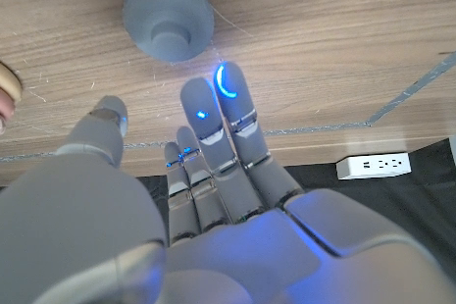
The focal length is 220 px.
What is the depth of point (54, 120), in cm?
29.8
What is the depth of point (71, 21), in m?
0.156
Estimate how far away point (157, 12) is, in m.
0.134
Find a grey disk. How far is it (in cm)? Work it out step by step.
Pixel: (169, 23)
Opposite edges: (125, 28), (214, 28)
Apparent size = 214 - 125 = 89 px
Actual size ≈ 5.9 cm
Distance from the camera = focal length × actual size / apparent size = 220 × 5.9 / 89 = 14.6 cm
